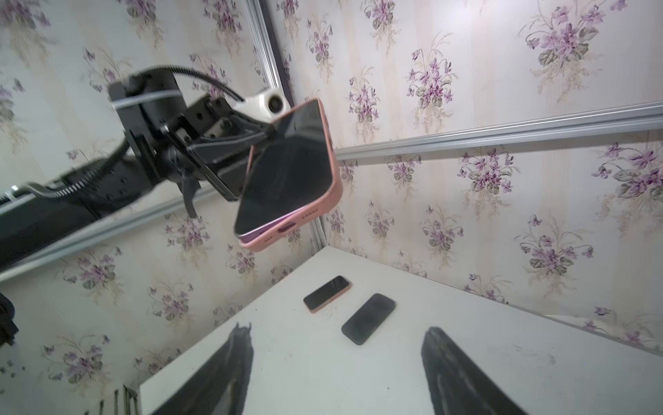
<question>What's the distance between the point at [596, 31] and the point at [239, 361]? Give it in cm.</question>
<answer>60.2 centimeters</answer>
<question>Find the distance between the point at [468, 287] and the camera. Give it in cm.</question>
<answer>64.6 centimeters</answer>
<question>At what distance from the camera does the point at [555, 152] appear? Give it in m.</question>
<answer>0.444 meters</answer>
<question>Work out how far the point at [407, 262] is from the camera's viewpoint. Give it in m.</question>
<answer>0.773 meters</answer>
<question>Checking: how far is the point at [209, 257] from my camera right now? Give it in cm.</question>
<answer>77.6 centimeters</answer>
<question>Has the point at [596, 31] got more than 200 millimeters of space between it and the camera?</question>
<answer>Yes</answer>
